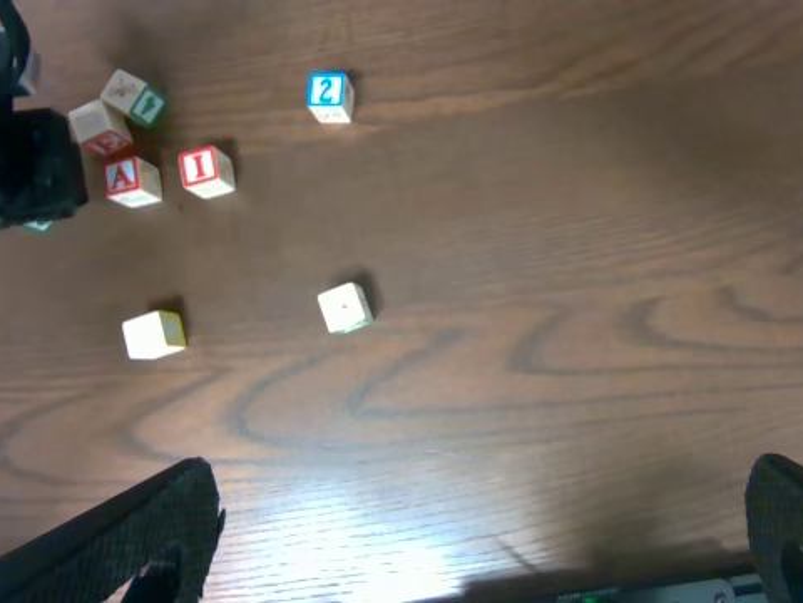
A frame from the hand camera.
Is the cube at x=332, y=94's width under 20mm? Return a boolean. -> false
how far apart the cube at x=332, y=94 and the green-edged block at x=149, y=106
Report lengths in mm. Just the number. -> 167
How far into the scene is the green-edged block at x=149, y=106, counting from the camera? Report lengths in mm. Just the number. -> 464
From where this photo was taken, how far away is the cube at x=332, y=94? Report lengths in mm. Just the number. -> 438
